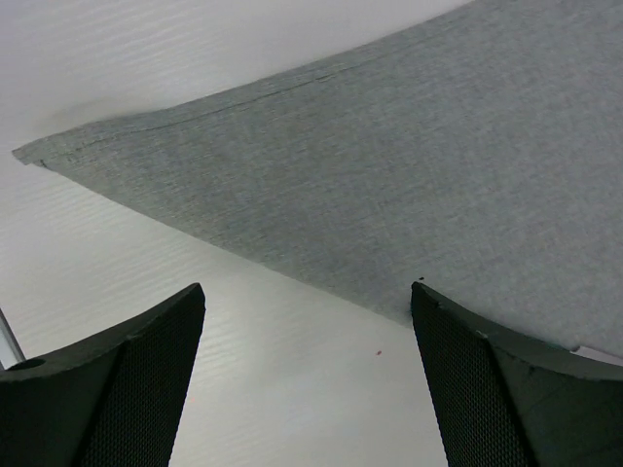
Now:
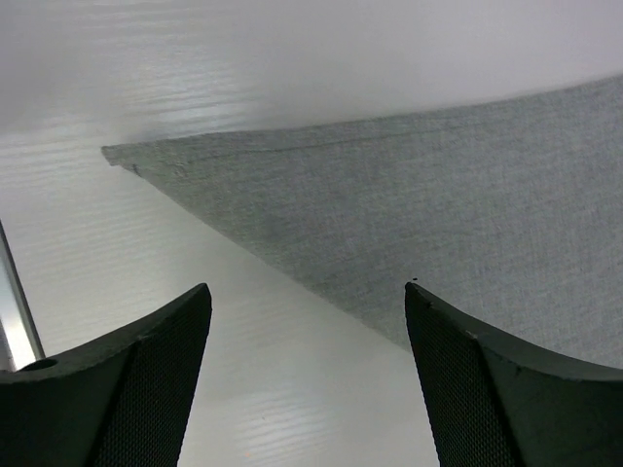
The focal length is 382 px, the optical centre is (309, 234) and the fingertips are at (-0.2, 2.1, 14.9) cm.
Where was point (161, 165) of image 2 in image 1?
[57, 156]
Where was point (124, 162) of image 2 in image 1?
[32, 160]
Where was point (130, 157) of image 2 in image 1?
[33, 153]
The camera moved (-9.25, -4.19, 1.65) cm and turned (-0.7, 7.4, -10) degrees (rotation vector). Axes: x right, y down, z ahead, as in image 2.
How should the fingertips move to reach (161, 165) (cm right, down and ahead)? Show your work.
Match in image 1: (57, 156)
Lens distortion: small
With the camera's turn undone = (57, 156) rotated by (0.7, -7.4, 10) degrees = (-1, 91)
Shift in x = -1 - 161 = -162 px
Pixels from centre = -1 - 309 = -310 px
Depth = (focal length × move right - pixels from centre × move ahead) / shift = (382 × (-9.25) - (-310) × 1.65) / (-162) = (-3533.5 - (-511.5)) / (-162) = -3022 / (-162) = 18.7 cm
Right of the camera = (x - centre x) × depth / focal length = (161 - 309) × 18.7 / 382 = -7.2 cm
Down from the camera = (y - centre y) × depth / focal length = (165 - 234) × 18.7 / 382 = -3.4 cm
From the fingertips = (right, down, depth) - fingertips = (-7.2, -3.4, 18.7) - (-0.2, 2.1, 14.9) = (-7.0, -5.5, 3.8) cm
Would closing now pinch that exact spot? no
